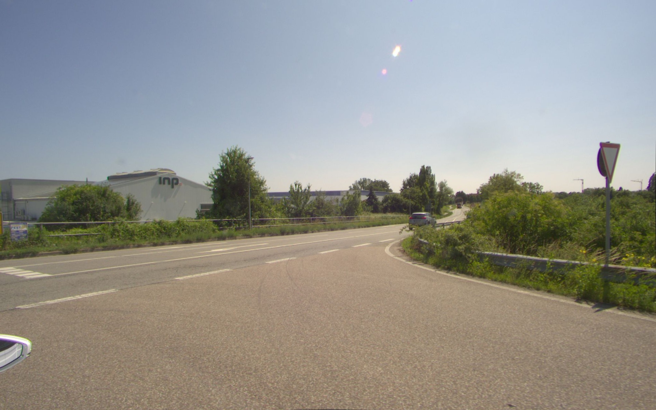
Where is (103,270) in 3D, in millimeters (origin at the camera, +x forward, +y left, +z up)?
(9247, 6203, -1569)

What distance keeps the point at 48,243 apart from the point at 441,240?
705 inches

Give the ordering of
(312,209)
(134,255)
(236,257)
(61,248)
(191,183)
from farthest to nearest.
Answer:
(191,183), (312,209), (61,248), (134,255), (236,257)

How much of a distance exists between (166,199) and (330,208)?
3087cm

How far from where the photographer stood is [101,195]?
29.1 m

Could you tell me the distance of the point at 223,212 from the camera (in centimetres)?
2729

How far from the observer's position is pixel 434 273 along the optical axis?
8.39m

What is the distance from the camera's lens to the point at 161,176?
55.0 metres

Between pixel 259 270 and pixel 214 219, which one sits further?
pixel 214 219

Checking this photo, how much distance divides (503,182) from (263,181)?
1698 inches

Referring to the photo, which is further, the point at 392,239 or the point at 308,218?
the point at 308,218

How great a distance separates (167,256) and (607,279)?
501 inches

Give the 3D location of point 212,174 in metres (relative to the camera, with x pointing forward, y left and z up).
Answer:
(26.96, 9.33, 2.83)

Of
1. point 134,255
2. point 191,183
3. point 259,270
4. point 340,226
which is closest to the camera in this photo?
point 259,270

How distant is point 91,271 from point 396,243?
42.0 feet

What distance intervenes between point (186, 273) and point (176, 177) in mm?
54107

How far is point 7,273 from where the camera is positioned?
9005 mm

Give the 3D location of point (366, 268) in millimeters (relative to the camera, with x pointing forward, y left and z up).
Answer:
(9307, -1045, -1510)

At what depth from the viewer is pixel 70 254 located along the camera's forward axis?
13811 mm

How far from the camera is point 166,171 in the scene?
185 ft

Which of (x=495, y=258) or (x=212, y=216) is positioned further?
(x=212, y=216)

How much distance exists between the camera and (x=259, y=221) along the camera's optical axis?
1204 inches

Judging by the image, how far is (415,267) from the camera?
933 centimetres
